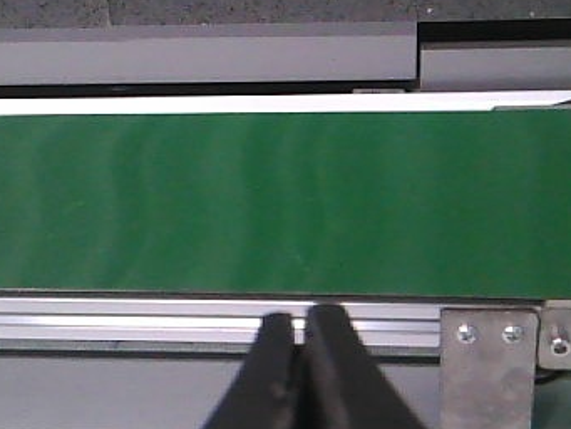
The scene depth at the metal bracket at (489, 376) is 302mm.
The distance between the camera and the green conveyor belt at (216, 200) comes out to 357mm.
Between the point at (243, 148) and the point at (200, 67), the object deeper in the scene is the point at (200, 67).
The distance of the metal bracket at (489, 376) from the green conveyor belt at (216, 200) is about 133mm.
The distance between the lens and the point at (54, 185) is 376mm.
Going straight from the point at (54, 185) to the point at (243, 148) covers 89mm.
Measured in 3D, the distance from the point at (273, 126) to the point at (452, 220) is 118mm.
